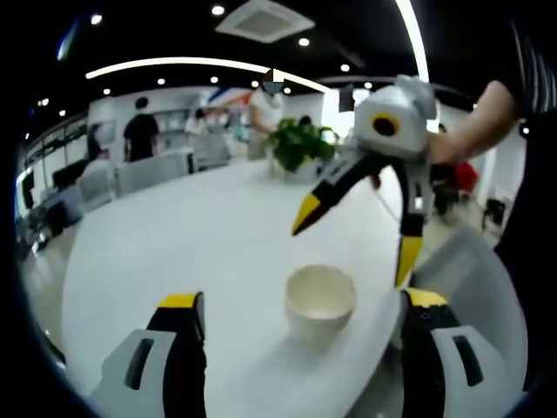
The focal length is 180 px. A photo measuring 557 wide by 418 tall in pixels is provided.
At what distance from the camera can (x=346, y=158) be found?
20.9 centimetres

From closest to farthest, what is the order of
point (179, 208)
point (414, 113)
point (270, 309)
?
1. point (414, 113)
2. point (270, 309)
3. point (179, 208)

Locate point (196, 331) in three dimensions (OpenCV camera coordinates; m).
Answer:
(-0.050, 0.057, 0.068)

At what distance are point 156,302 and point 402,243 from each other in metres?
0.397

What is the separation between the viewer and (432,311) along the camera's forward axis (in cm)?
6.7

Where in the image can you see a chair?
(470, 261)

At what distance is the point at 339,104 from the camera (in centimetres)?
212.4

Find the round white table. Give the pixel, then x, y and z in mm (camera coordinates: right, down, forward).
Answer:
[174,235], at (-346, 59, 438)

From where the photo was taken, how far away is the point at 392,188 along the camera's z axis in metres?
0.909

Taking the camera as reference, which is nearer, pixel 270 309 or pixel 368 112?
pixel 368 112

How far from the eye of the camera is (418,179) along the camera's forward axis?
0.166m

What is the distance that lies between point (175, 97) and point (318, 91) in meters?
4.519

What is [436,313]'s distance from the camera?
63mm

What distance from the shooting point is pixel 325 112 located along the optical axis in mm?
5429

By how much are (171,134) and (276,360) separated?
5286mm

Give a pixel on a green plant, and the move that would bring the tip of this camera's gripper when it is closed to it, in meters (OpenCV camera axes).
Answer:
[300, 144], offset (0.018, -0.354, 0.636)

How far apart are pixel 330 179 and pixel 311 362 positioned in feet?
0.784

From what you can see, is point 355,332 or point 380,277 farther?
point 380,277

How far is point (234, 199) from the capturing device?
680 millimetres

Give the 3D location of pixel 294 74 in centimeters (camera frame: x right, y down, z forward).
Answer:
(-7.5, -401.4, 421.1)
